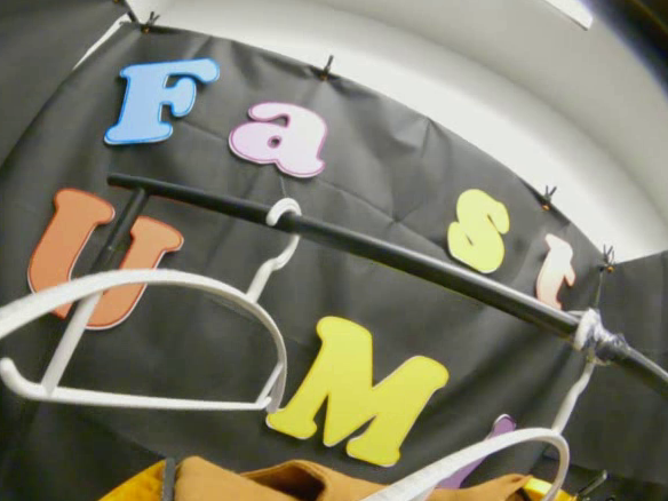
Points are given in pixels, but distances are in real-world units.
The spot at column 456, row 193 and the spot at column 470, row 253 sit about 16.5 cm from each other.
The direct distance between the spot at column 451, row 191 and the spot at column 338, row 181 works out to 29.6 cm.
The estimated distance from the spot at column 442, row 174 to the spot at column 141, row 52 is 84.7 cm.
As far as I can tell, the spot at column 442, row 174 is 89.0 cm from the camera.
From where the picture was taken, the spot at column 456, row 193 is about 88.1 cm away.
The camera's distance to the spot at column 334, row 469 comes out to 62.3 cm.
